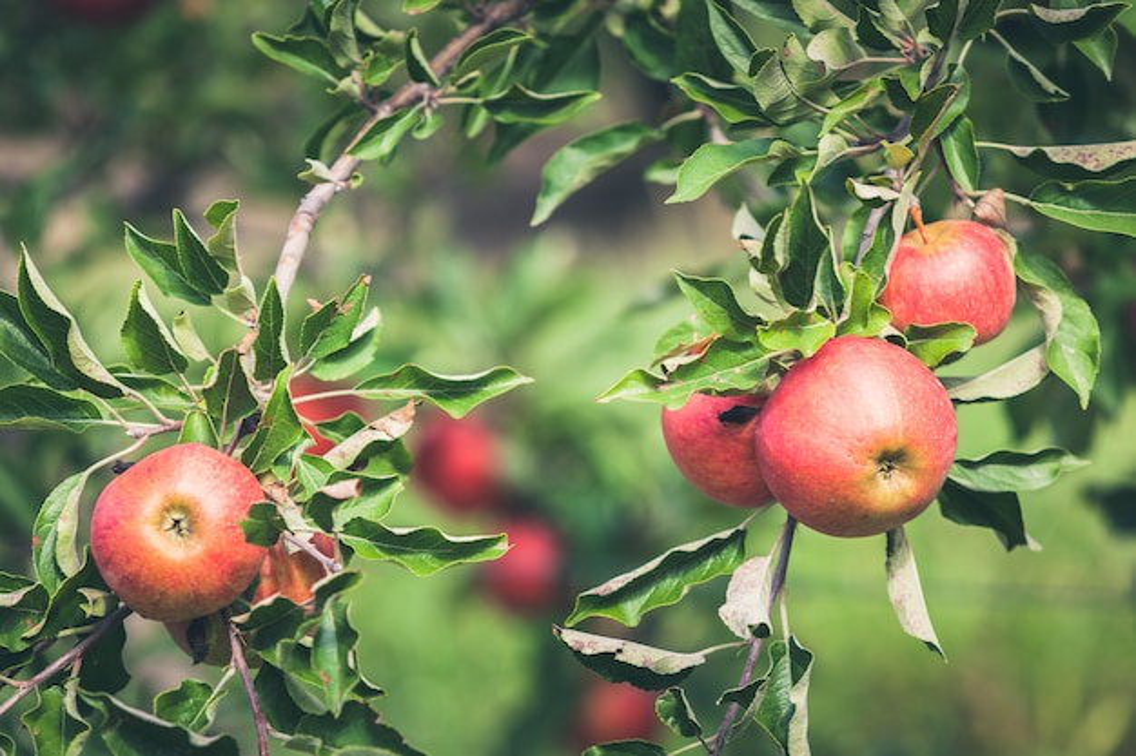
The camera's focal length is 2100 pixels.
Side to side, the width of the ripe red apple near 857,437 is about 2.8 inches.
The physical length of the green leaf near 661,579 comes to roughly 2.9 inches.
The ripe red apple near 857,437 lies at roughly 29.7 inches from the camera.
